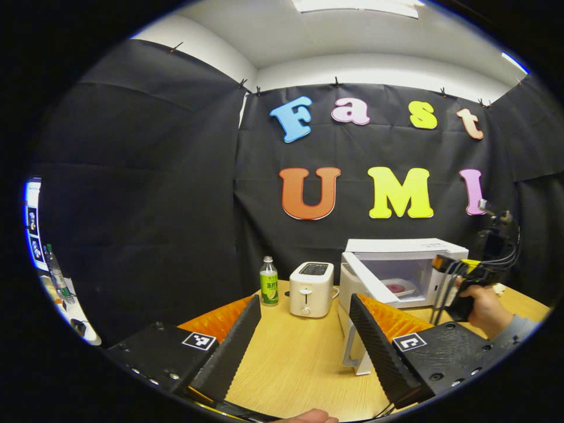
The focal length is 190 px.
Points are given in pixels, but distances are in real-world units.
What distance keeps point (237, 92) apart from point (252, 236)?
107.7cm

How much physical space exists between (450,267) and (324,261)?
0.699 metres

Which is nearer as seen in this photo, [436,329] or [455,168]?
[436,329]

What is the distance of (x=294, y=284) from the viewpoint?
19.77 inches

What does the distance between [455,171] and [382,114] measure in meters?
0.567

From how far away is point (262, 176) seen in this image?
1036 millimetres

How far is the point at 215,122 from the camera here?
90.2 centimetres

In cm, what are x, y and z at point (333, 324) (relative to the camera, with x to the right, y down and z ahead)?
(13.9, 38.1, 44.5)

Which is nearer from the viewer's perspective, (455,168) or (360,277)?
(360,277)

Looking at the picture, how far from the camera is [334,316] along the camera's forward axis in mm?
493

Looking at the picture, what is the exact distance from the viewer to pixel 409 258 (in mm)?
458

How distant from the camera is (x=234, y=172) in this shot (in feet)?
3.563

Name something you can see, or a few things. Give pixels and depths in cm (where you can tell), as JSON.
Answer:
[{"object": "white toaster", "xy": [311, 288], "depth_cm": 48.3}, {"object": "white microwave", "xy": [402, 247], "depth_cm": 53.0}, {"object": "green-labelled bottle", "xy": [269, 282], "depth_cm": 57.7}, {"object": "wooden table", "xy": [296, 358]}]

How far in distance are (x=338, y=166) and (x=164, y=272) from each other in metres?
1.029

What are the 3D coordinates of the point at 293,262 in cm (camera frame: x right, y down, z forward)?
(5.5, 30.8, 95.6)

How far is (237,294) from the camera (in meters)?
0.978

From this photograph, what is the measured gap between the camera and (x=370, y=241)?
2.306 ft

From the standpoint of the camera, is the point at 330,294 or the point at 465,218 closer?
the point at 330,294
